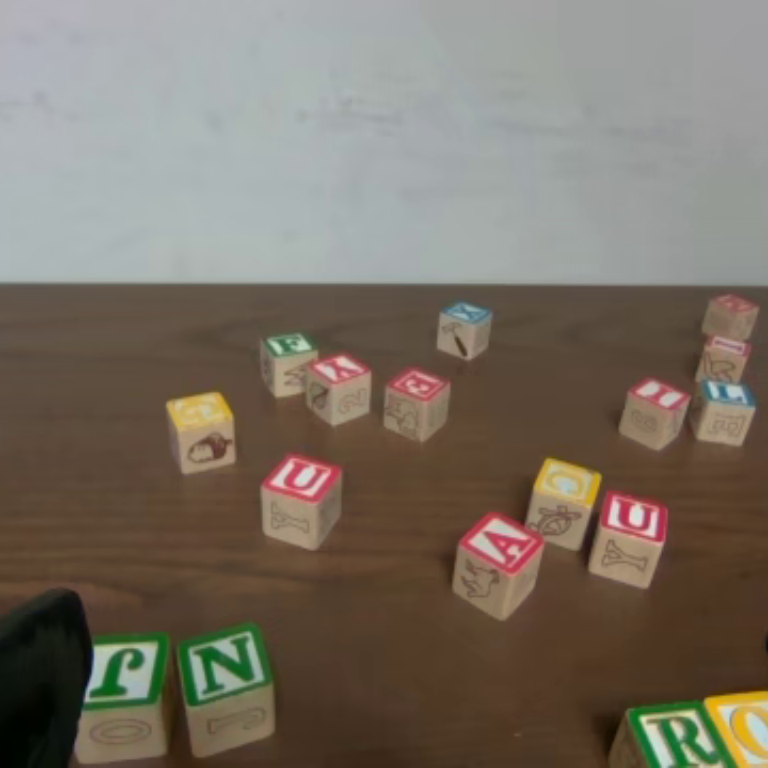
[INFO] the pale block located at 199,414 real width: 3.1 cm
